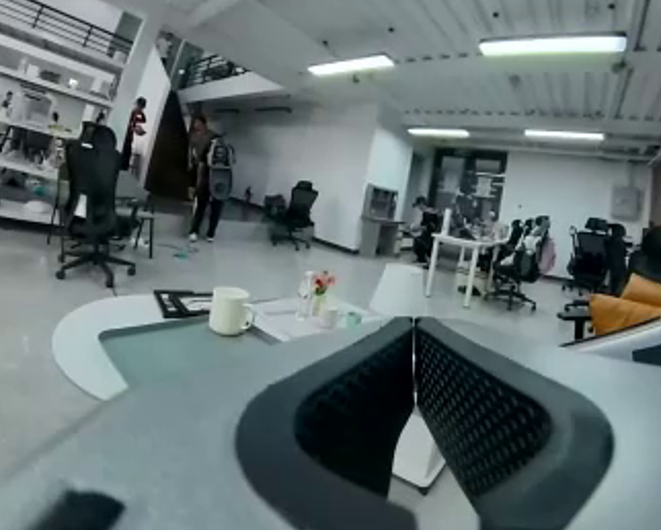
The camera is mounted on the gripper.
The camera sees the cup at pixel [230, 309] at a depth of 74 cm.
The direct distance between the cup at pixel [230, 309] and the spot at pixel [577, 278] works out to 435 cm.
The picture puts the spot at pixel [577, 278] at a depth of 340 cm.
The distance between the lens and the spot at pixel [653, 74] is 173 cm.
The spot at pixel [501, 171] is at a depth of 466 cm.
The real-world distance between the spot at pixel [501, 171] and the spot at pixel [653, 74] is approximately 298 cm.
